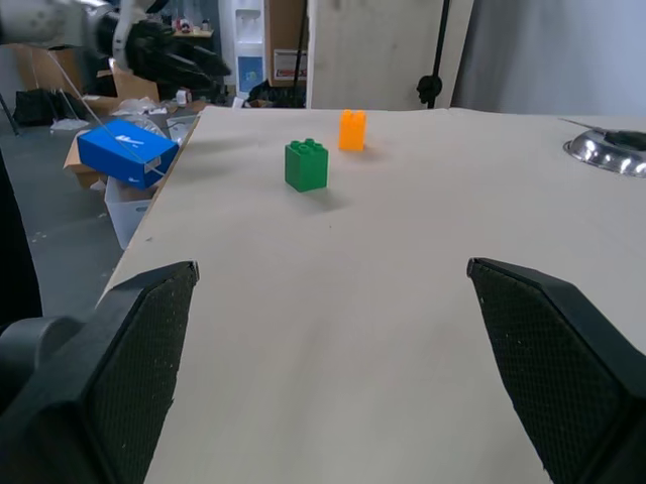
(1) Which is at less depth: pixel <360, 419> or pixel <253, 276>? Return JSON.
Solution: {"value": "pixel <360, 419>"}
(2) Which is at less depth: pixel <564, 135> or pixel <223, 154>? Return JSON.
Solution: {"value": "pixel <223, 154>"}
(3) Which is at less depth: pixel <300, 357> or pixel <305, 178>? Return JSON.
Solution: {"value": "pixel <300, 357>"}
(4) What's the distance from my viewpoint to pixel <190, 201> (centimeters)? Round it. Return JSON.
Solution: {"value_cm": 38}
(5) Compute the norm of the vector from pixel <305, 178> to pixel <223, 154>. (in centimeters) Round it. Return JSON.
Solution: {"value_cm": 14}
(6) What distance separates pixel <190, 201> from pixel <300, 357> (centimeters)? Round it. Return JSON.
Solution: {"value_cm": 22}
